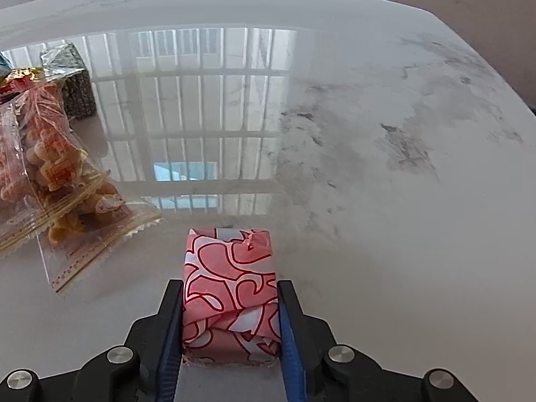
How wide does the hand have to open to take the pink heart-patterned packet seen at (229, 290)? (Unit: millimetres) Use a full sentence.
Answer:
To grasp the pink heart-patterned packet seen at (229, 290), the gripper must open about 30 mm.
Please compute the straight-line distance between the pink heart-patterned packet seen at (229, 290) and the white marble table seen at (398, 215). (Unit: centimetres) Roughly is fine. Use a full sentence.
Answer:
As the crow flies, the pink heart-patterned packet seen at (229, 290) to the white marble table seen at (398, 215) is 10 cm.
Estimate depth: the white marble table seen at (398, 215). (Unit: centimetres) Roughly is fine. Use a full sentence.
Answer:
Relative to the camera, the white marble table seen at (398, 215) sits at a depth of 16 cm.
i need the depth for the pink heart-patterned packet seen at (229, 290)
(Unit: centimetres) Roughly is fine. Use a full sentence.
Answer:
The pink heart-patterned packet seen at (229, 290) sits 11 cm from the camera.
